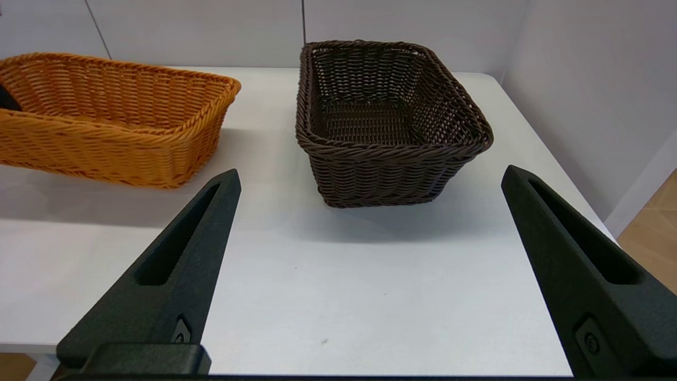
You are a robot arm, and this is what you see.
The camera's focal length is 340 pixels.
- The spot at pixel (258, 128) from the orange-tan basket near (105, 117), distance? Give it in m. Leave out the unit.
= 0.228
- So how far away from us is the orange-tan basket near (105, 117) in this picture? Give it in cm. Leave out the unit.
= 50.8
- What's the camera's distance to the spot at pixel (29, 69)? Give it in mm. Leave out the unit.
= 452
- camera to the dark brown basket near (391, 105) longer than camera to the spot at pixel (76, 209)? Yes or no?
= yes
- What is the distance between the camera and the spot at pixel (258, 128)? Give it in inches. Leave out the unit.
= 20.7
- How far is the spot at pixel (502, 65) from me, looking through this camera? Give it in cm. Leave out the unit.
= 69.5
